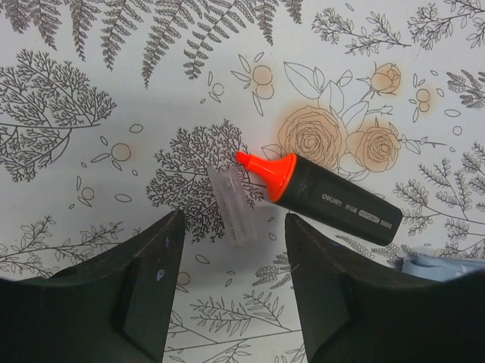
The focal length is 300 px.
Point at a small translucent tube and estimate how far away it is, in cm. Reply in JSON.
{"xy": [235, 211], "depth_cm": 15.8}
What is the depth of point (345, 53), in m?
0.16
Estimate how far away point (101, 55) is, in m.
0.14
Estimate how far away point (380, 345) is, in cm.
5.8
